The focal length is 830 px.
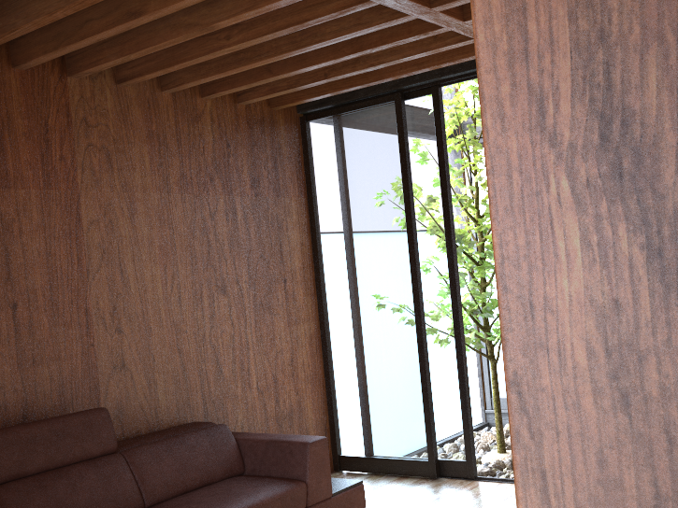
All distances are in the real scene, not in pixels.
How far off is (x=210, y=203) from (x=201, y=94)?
599 millimetres

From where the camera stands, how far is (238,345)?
15.4 ft

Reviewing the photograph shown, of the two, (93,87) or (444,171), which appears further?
(444,171)

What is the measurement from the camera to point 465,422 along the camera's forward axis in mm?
4701

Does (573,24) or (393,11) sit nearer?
(573,24)

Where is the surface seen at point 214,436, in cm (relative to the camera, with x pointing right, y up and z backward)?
(-61, -90, -408)

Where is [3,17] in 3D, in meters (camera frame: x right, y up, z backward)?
(-1.29, 0.91, -3.30)

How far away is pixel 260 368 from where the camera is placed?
482cm

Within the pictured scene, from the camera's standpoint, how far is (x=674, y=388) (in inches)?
10.4

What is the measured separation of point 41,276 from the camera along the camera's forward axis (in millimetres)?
3775

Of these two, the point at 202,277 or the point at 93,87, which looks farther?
the point at 202,277

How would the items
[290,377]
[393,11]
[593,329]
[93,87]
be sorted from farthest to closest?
1. [290,377]
2. [93,87]
3. [393,11]
4. [593,329]

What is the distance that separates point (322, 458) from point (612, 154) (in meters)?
3.82

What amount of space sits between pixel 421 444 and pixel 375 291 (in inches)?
37.4

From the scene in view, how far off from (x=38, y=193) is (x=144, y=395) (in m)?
1.10

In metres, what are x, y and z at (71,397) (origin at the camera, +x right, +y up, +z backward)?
(-1.22, -0.66, -3.83)

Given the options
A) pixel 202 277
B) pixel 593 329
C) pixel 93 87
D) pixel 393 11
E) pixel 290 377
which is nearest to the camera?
pixel 593 329

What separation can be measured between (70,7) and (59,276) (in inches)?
50.9

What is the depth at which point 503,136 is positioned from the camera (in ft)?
0.98

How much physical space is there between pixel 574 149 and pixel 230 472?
12.9 feet

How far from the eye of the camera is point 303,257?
205 inches

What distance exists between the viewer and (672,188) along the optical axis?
0.26 metres

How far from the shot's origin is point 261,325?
4856 mm
